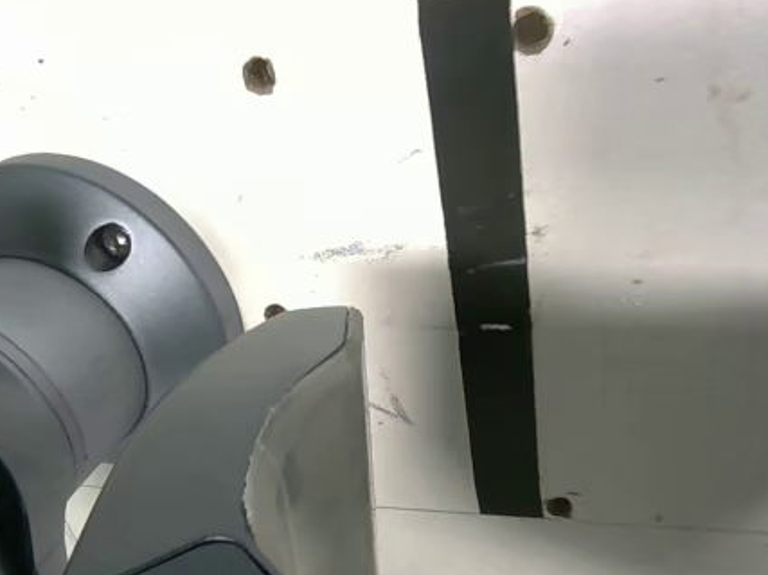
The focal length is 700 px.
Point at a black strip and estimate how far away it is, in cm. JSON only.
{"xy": [466, 36], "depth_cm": 15.3}
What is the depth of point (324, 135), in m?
0.173
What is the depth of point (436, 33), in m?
0.154
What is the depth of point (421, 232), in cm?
18.0
